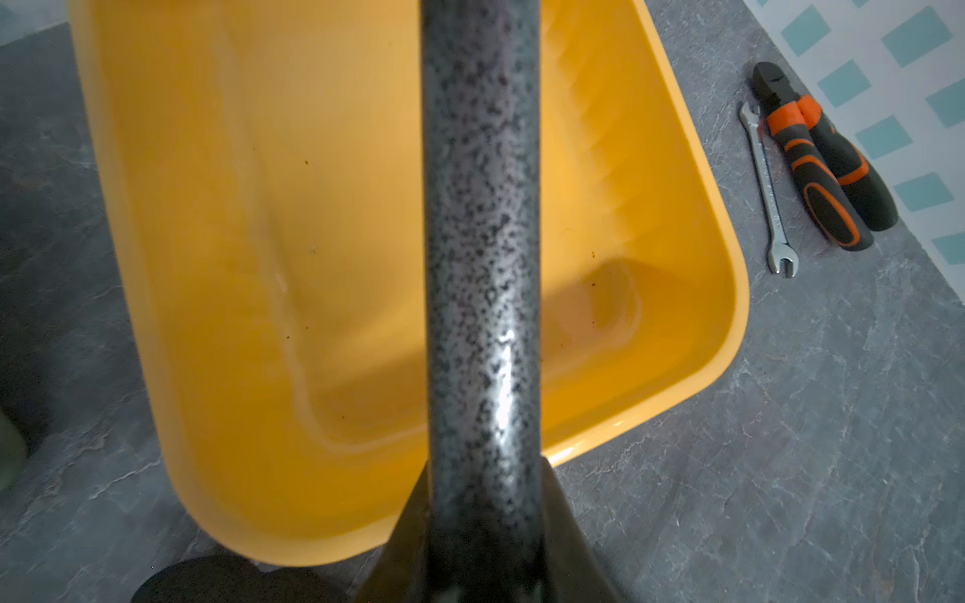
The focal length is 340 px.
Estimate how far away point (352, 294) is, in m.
0.196
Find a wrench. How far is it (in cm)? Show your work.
Position in the image: (767, 182)
Edge pixels: (741, 104), (786, 276)
Size in pixels = sqrt((786 - 741)^2 + (276 - 104)^2) = 178 px
Actual size ≈ 13.6 cm
Depth = focal length * actual size / size in pixels = 340 * 13.6 / 178 = 26.0 cm
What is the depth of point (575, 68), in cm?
23.7
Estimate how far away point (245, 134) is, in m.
0.200
